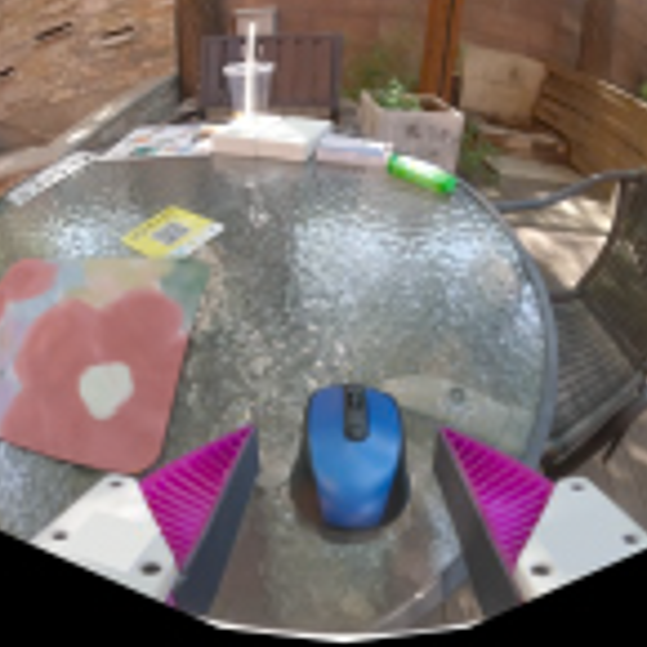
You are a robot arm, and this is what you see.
[request] Estimate depth: pixel (417, 37). [inches] A rough figure will do. Leave out the unit.
[reply] 103
[request] Pixel (247, 265) is further than pixel (216, 332) by how much, in inches? A rough figure will do. Leave out the unit.
[reply] 2
[request] As seen in the photo, which lies farther from the camera: pixel (55, 78) or pixel (305, 501)?
[reply] pixel (55, 78)
[request] What depth does the camera see pixel (145, 171) at, in inches? A rough figure will do. Leave out the unit.
[reply] 19
[request] Estimate how far from the lens pixel (104, 390) is. [inches] A rough figure will do. Leave out the unit.
[reply] 9
[request] How long would a straight line from pixel (417, 37) to pixel (145, 171) be, in inches? A rough figure will do. Leave out the unit.
[reply] 128
